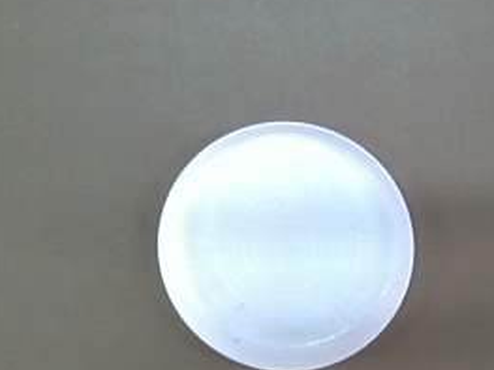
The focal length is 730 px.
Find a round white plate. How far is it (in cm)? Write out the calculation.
Location: (284, 233)
Endpoints: (158, 246), (414, 246)
Size in pixels = 414 − 158 = 256 px
Real size ≈ 18.6 cm
Distance from the camera = focal length × real size / size in pixels = 730 × 18.6 / 256 = 53.0 cm
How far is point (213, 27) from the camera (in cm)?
50.7
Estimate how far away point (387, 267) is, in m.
0.54
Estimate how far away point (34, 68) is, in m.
0.51
